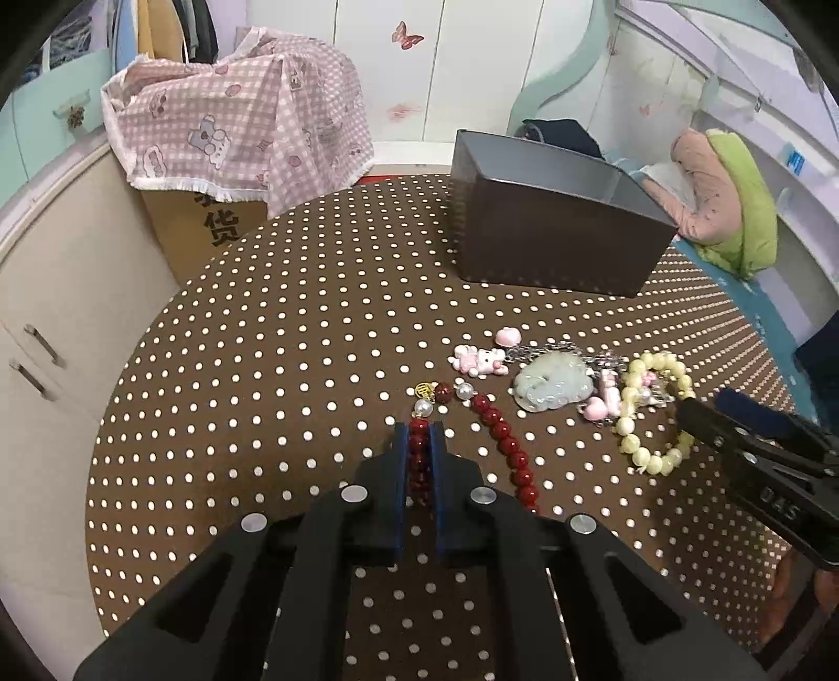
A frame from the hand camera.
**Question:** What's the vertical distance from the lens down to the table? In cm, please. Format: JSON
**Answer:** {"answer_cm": 12.9}

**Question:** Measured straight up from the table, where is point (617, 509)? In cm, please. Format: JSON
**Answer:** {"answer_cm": 0.0}

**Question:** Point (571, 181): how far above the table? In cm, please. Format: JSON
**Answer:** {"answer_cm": 4.4}

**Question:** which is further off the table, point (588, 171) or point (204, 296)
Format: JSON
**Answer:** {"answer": "point (588, 171)"}

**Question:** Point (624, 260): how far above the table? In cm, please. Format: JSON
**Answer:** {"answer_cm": 3.3}

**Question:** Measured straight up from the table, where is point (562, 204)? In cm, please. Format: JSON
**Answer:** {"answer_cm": 6.2}

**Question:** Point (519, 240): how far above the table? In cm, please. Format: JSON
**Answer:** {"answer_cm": 3.4}

